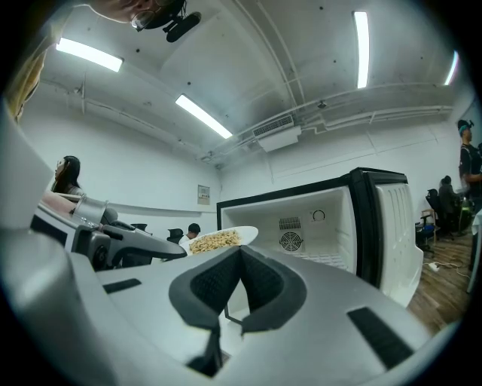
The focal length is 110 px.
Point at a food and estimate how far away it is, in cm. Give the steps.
Position in the image: (230, 237)
Edge pixels: (189, 246), (239, 236)
Span in the image = √((239 − 189)² + (246 − 236)²) = 51 px
True span ≈ 8.8 cm
Distance from the camera = focal length × true span / span in the image = 110 × 8.8 / 51 = 19.0 cm
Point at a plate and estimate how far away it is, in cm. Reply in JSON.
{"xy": [248, 234], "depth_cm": 20.4}
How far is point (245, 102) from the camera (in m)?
1.970
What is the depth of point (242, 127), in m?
2.641
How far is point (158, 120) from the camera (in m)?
1.810
